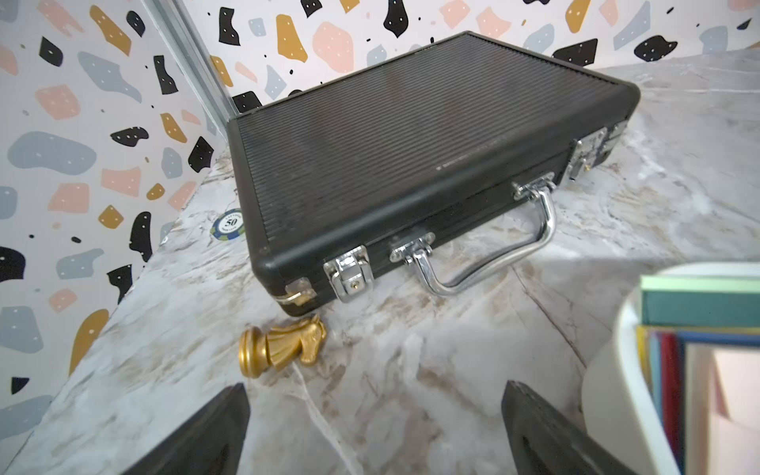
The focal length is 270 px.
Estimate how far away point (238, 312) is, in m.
0.21
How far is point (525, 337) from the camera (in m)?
0.17
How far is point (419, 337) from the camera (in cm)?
17.5
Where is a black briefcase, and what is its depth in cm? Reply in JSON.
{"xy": [381, 162], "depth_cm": 18.4}
